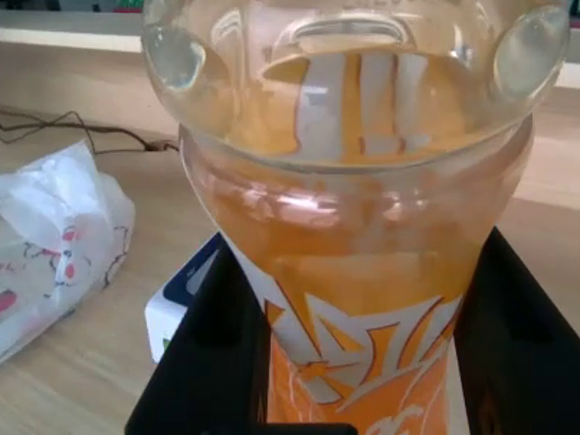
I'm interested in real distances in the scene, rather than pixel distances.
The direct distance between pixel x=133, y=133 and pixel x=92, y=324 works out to 17.4 in.
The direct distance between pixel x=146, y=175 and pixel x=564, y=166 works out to 19.3 in.
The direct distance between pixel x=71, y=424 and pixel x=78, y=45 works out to 20.4 in.
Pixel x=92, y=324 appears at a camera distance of 15.1 in.
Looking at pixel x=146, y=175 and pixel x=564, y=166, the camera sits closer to pixel x=564, y=166.
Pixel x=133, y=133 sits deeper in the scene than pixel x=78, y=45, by 4.5 in.
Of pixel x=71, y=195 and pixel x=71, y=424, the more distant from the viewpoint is pixel x=71, y=195.
